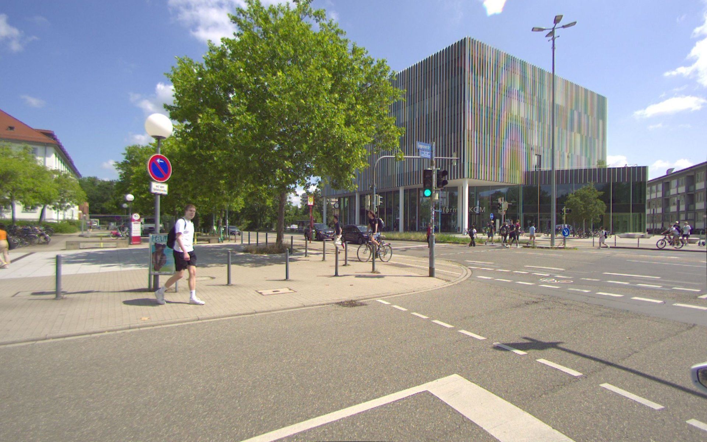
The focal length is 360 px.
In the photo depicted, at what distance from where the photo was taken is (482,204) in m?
63.3

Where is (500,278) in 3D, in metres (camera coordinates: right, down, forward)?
(4.11, 1.49, 10.29)

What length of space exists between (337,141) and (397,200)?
52894mm

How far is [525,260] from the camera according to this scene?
1510 centimetres

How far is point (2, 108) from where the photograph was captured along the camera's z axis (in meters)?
49.5

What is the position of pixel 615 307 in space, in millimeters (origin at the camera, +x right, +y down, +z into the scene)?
(4779, 1477, 6690)

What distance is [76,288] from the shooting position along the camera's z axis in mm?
8144

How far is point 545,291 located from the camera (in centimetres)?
834

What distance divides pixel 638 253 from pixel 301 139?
16597 millimetres

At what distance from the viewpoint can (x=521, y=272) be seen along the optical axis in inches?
458

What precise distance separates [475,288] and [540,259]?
848 cm

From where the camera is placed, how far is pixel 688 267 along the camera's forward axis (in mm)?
12375

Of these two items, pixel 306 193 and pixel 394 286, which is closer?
pixel 394 286

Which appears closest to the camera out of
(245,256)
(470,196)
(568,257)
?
(245,256)

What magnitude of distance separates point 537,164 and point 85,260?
66.5 m

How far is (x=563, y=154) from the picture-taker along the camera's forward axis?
68.4 metres

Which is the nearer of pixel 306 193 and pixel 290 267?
pixel 290 267

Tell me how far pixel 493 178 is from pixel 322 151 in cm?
4981

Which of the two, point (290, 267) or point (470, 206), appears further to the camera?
point (470, 206)

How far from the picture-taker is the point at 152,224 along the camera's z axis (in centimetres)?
3611

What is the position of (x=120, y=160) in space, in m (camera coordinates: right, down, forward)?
(-38.75, -9.98, 59.67)

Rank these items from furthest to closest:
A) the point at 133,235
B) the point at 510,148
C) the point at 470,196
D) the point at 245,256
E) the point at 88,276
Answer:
the point at 470,196 → the point at 510,148 → the point at 133,235 → the point at 245,256 → the point at 88,276

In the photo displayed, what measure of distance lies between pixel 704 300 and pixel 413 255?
11.5 metres
